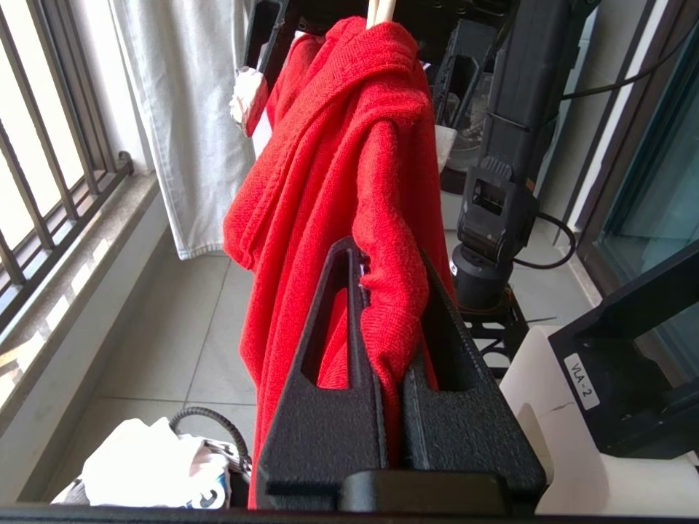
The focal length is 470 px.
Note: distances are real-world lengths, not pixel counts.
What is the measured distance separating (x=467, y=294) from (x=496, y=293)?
0.135ft

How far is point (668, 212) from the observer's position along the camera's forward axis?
1559mm

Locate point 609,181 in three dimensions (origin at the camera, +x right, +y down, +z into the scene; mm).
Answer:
(871, -271, 1611)

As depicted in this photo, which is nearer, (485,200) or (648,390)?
(648,390)

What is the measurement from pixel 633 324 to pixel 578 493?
0.387 feet

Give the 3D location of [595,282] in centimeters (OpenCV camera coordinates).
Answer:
(82.7, 7.0, 161.2)

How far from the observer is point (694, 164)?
4.775 feet

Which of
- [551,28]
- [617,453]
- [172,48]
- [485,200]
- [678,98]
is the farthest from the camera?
[678,98]

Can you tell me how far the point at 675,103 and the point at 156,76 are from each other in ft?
4.855

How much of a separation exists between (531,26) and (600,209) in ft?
4.720

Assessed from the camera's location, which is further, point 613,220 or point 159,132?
point 613,220

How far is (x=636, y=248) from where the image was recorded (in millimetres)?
1665

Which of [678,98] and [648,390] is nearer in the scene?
[648,390]

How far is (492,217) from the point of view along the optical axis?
575 millimetres

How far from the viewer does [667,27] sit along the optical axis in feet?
4.374

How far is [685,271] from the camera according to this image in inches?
11.84

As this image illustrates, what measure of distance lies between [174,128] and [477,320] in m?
0.628

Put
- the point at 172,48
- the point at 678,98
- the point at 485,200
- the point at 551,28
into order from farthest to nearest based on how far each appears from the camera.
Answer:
the point at 678,98
the point at 172,48
the point at 485,200
the point at 551,28

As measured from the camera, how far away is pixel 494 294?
663mm

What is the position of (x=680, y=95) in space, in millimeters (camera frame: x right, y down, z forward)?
(988, -498, 1441)

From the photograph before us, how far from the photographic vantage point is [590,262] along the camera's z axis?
5.472 feet

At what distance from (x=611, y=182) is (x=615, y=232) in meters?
0.205

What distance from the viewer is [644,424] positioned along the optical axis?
0.878ft
